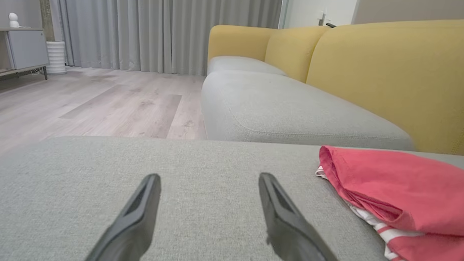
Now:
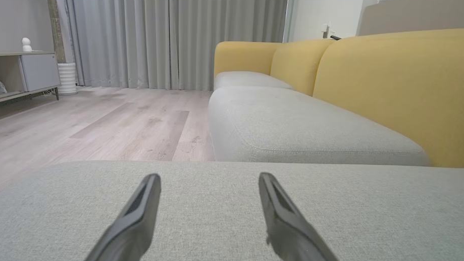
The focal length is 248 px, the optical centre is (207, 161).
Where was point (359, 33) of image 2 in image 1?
[355, 21]
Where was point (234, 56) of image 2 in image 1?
[229, 41]
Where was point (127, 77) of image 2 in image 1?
[118, 59]
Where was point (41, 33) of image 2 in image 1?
[28, 9]
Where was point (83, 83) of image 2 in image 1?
[72, 63]
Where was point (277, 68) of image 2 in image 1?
[271, 54]
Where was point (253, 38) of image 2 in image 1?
[249, 22]
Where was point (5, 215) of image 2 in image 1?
[1, 183]
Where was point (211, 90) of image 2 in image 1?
[204, 74]
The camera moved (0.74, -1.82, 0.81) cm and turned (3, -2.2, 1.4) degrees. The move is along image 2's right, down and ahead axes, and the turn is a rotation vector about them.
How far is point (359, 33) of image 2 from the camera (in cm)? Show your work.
Match in image 1: (355, 21)
Lens distortion: small
Corrected for the turn = (355, 21) rotated by (-3, 2.2, -1.4) degrees = (360, 31)
Parallax in y = 31 - 33 = -2 px, too small to triangulate
Depth: about 162.4 cm
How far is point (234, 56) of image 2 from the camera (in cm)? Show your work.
Match in image 1: (229, 41)
Lens distortion: small
Corrected for the turn = (229, 41) rotated by (-3, 2.2, -1.4) degrees = (235, 56)
Parallax in x = 235 - 234 = 1 px, too small to triangulate
Depth: about 269.6 cm
